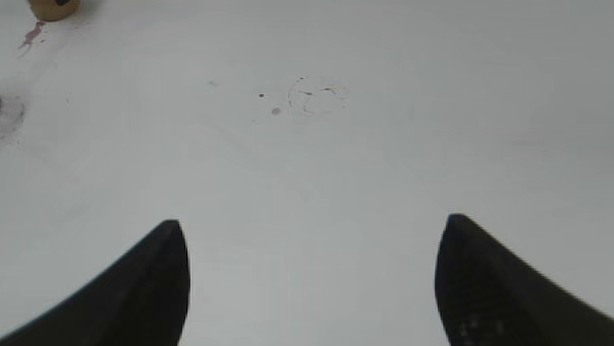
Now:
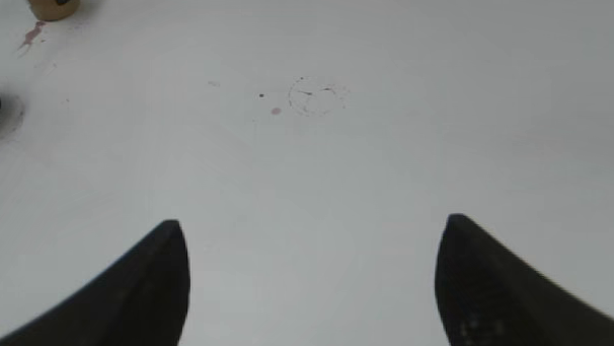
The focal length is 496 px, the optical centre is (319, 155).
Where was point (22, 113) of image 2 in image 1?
[22, 113]
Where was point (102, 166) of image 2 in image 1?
[102, 167]
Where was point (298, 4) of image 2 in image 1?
[298, 4]
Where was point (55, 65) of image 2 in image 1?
[55, 65]
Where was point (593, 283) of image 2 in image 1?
[592, 283]
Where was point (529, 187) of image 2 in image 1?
[529, 187]
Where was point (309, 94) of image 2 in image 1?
[309, 94]
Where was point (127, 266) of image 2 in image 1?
on the gripper
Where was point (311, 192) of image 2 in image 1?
[311, 192]
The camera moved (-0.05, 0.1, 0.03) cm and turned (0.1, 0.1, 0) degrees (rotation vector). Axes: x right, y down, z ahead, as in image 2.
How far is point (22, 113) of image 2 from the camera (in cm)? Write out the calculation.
In image 1: (22, 113)
Lens distortion: small
Without the rotation = (22, 113) rotated by (-0.1, -0.1, 0) degrees = (21, 114)
Disparity in x = 21 − 22 = -1 px, too small to triangulate
Depth ≈ 45.5 cm
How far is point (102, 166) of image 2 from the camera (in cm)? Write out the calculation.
In image 1: (102, 167)
Lens distortion: small
Without the rotation = (102, 167) rotated by (-0.1, -0.1, 0) degrees = (101, 168)
Disparity in y = 168 − 166 = 2 px, too small to triangulate
Depth ≈ 41.6 cm
